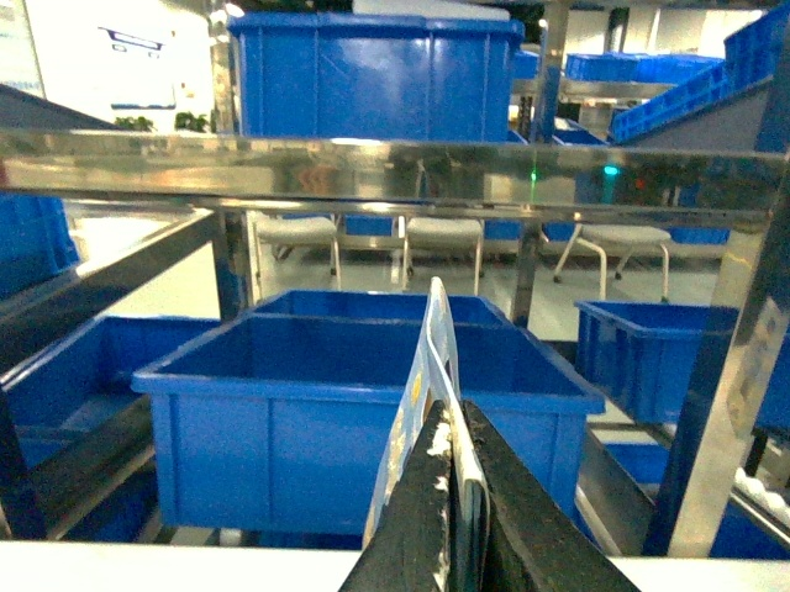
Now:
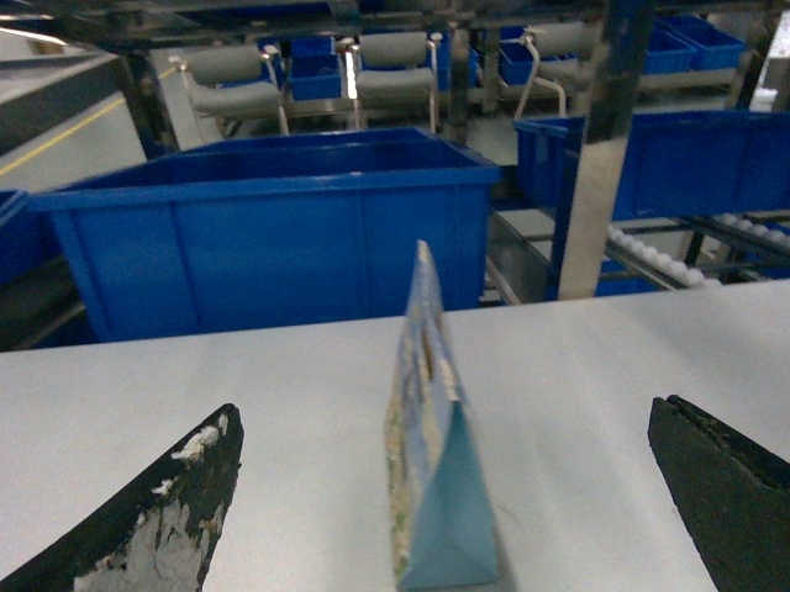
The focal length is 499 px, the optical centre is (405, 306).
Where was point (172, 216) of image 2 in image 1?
[268, 412]
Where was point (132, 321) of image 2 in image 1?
[202, 509]
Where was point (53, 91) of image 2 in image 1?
[159, 246]
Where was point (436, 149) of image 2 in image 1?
[511, 336]
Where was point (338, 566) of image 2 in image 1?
out of view
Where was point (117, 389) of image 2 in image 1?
out of view
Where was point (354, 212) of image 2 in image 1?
hidden
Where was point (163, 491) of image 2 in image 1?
on the gripper
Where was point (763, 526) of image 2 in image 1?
on the gripper
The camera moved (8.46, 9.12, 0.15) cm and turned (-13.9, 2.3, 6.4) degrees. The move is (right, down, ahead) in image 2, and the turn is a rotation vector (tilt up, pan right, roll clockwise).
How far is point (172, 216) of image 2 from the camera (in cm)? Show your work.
Same point in image 1: (268, 412)
Lens distortion: small
Corrected for the turn = (268, 412) rotated by (13.9, -2.3, -6.4) degrees = (256, 306)
Parallax in y = 306 - 216 = 90 px
Pixels from centre = 306 - 306 = 0 px
Depth = (focal length × move down - pixels from centre × move ahead) / parallax = (499 × 9.12 - 0 × 0.15) / 90 = (4550.88 - 0) / 90 = 4550.88 / 90 = 50.6 cm
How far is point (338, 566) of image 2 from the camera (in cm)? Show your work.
Same point in image 1: out of view, so can't triangulate
Depth by eye ≈ 28.8 cm
